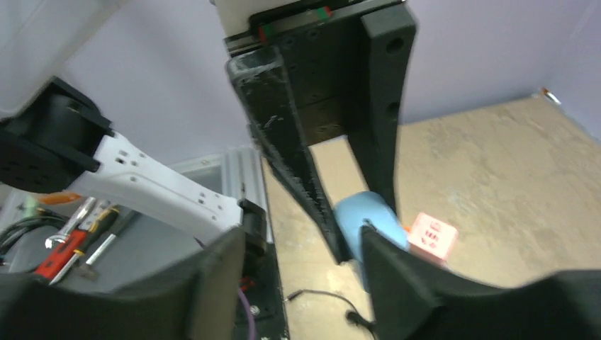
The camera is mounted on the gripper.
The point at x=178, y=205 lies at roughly 14.3 inches from the camera.
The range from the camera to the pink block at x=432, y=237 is 18.0 inches.
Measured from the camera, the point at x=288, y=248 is 22.5 inches away.
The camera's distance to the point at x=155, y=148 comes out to 26.8 inches.
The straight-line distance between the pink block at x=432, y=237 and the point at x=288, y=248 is 10.0 inches.
